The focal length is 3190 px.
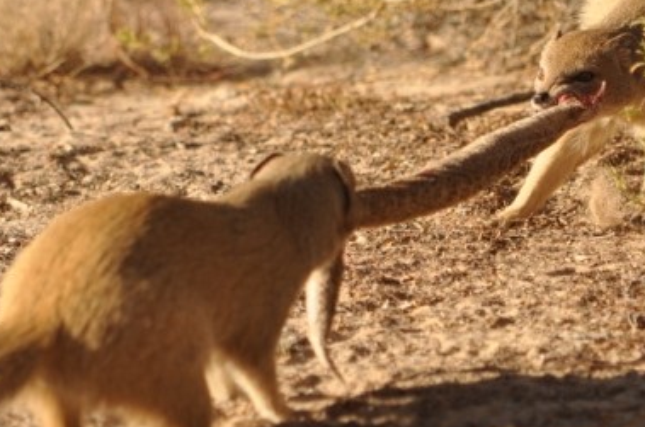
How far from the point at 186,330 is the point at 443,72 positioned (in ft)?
29.7

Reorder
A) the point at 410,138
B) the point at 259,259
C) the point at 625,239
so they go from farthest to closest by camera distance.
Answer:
the point at 410,138, the point at 625,239, the point at 259,259

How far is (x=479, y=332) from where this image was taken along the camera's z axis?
9436 millimetres

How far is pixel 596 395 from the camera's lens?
27.7ft

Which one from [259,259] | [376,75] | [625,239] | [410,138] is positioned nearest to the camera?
[259,259]

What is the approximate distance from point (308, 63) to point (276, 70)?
0.49 meters

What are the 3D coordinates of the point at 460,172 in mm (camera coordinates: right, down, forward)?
(395, -117, 9132)

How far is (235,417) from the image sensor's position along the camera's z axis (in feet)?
27.8

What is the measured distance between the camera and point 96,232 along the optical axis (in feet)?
24.4

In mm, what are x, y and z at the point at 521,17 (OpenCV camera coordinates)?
(1020, -1002, 16326)

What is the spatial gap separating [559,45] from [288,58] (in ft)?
15.4

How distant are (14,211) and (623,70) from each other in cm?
254

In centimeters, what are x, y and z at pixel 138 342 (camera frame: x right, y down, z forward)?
(-42, 30, 733)

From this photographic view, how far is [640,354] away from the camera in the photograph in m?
9.04

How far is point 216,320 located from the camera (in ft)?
25.2

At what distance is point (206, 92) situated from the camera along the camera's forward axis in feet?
53.5

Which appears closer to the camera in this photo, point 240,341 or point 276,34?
point 240,341

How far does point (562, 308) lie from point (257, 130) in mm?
4727

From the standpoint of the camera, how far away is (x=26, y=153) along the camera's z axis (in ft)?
45.8

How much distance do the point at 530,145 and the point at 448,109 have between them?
4.87 m

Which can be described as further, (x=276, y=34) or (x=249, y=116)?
(x=276, y=34)

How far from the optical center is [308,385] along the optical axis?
888cm

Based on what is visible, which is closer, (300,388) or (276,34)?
(300,388)
